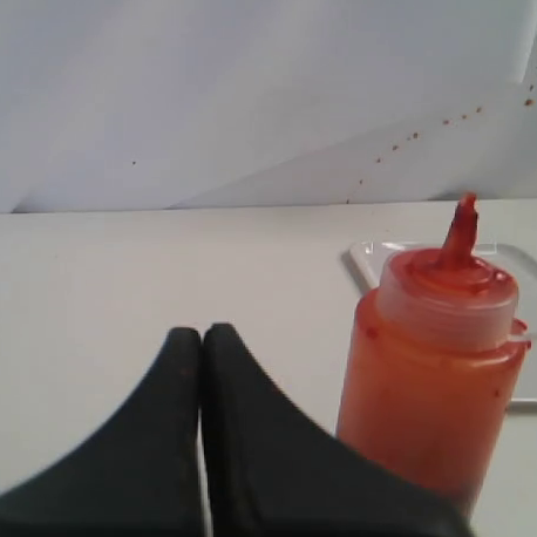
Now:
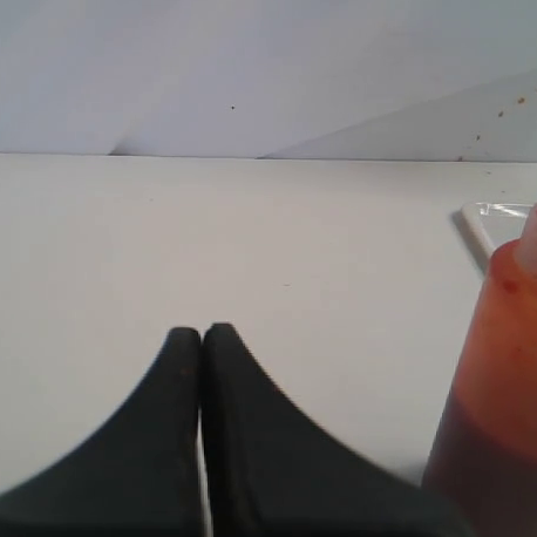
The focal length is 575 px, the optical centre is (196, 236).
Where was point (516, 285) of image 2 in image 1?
[377, 331]
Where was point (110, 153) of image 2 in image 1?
[13, 210]
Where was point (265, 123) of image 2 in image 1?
[167, 176]
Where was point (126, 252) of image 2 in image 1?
[30, 313]
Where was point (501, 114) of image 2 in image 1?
[379, 160]
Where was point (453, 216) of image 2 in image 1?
[342, 256]
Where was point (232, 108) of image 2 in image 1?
[134, 163]
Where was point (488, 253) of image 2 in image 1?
[374, 290]
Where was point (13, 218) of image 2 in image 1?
out of view
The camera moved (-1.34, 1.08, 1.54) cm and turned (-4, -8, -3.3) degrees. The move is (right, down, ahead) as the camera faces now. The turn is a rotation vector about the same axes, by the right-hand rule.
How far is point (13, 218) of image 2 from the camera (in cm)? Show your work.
Match in image 1: out of view, so can't triangulate
Depth by eye ≈ 56.5 cm
